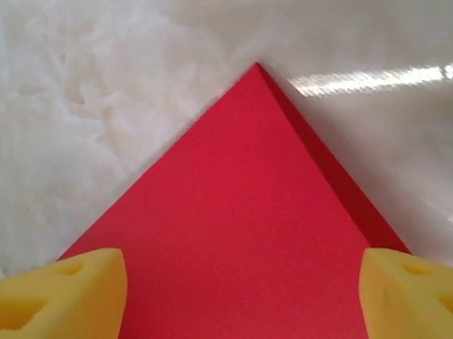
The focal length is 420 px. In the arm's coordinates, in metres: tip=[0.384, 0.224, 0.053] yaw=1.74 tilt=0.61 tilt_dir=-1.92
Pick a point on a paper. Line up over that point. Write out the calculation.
Paper: pixel (241, 222)
Going straight down, the gripper lands at: (312, 206)
Offset right in the image ≈ -0.026 m
Offset up in the image ≈ -0.012 m
Image right, in the arm's axes = (cos(yaw), sin(yaw)) = (cos(1.74), sin(1.74)) = (-0.168, 0.986)
Image up, in the arm's axes = (-sin(yaw), cos(yaw)) = (-0.986, -0.168)
Move = offset right · image right + offset up · image up = -0.026 · (-0.168, 0.986) + (-0.012) · (-0.986, -0.168) = (0.016, -0.024) m
Goal = tip + move = (0.384, 0.224) + (0.016, -0.024) = (0.400, 0.200) m
Length of the move = √(0.016² + (-0.024)²) = 0.029 m
Lined up before moving (within 0.02 m)? 0.029 ≥ 0.02, so no
